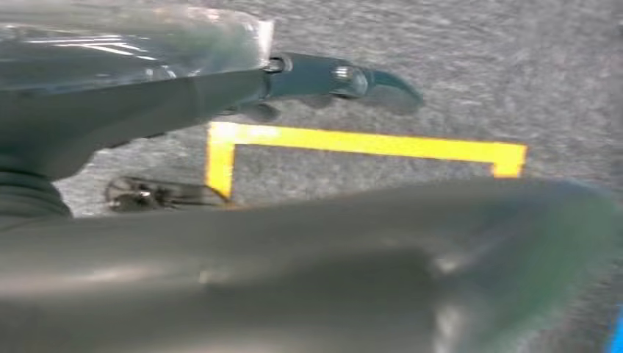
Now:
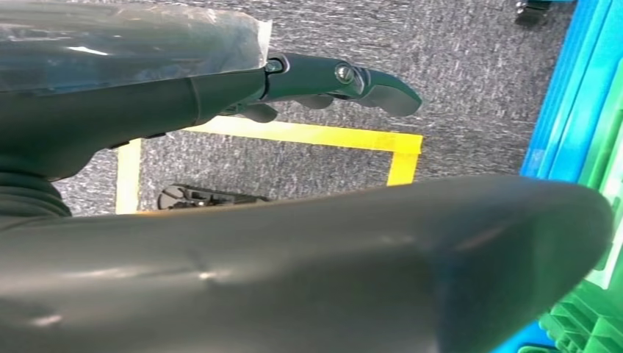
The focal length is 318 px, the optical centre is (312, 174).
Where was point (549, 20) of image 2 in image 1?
out of view
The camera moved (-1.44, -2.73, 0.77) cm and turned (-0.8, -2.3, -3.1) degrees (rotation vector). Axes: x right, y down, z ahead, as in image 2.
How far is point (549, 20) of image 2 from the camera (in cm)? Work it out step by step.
Same point in image 1: out of view, so can't triangulate
Estimated depth: about 17.8 cm
